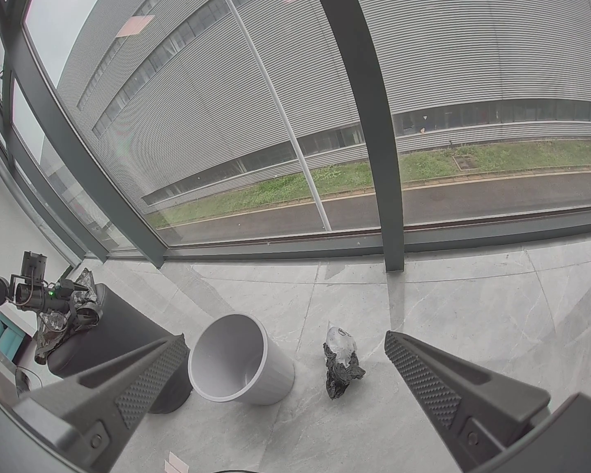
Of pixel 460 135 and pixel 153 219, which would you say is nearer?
pixel 460 135

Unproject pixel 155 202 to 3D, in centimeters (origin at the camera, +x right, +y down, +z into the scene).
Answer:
(-71.8, -17.4, 95.3)

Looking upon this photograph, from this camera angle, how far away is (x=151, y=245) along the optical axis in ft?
3.863

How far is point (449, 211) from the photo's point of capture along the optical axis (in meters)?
0.650

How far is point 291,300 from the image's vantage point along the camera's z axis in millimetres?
754

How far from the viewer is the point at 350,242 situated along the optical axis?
779 mm

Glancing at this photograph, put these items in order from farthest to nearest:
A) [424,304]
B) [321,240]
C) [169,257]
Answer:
[169,257], [321,240], [424,304]

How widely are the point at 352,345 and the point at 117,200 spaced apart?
135.7 cm

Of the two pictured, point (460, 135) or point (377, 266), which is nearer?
point (460, 135)

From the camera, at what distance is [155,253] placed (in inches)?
47.23

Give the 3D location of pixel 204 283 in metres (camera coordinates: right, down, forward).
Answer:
(-0.439, 0.234, 0.967)

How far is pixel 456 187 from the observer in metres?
0.588

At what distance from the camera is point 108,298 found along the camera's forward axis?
0.441 m

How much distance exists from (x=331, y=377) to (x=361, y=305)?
245 mm

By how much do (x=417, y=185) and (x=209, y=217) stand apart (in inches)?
33.91

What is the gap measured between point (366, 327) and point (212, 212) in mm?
771

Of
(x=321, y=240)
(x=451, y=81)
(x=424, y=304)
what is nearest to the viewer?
(x=451, y=81)

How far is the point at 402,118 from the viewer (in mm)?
503

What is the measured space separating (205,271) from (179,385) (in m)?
0.573

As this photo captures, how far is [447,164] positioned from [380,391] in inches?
26.26

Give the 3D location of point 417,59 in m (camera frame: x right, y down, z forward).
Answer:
(0.307, -0.428, 0.383)

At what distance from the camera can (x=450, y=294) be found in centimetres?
54.7

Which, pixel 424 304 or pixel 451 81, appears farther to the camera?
pixel 424 304
